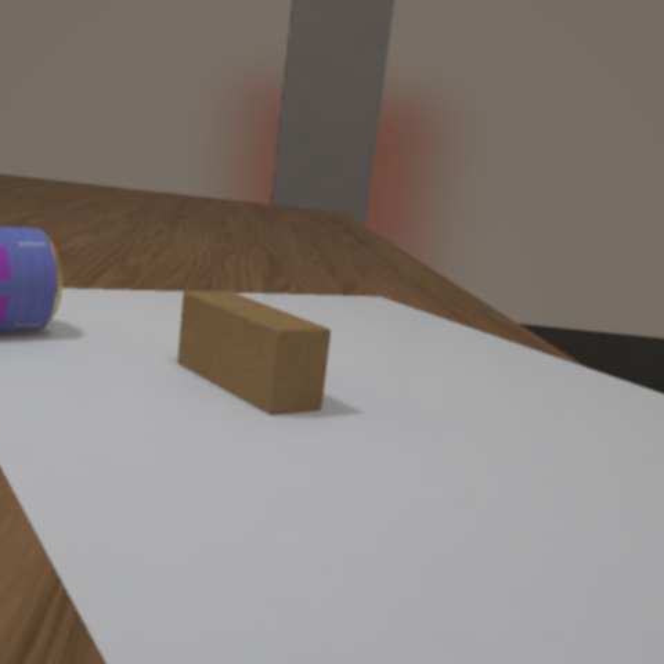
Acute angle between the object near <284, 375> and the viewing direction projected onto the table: 38°
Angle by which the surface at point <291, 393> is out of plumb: 0°
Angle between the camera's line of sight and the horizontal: 11°
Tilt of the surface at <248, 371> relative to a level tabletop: 90°
